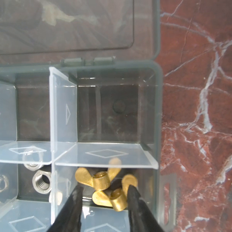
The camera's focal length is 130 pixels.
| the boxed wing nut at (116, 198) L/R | right |
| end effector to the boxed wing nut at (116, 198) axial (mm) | 18 |
